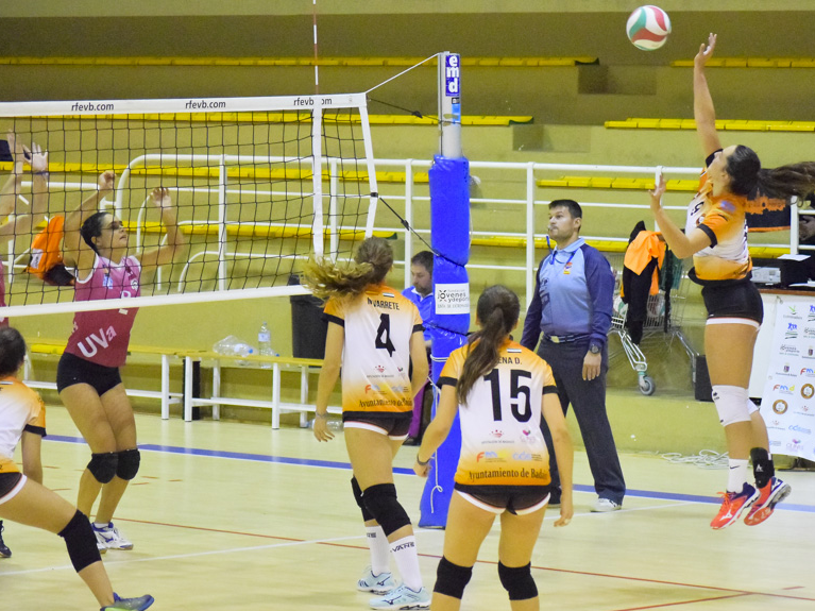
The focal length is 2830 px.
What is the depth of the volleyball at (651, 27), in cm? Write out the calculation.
Endpoints: (648, 4), (648, 51)
True size ≈ 24.2 cm
Size in pixels = 51 - 4 = 47 px
Depth = focal length · true size / size in pixels = 2830 · 24.2 / 47 = 1457.1 cm
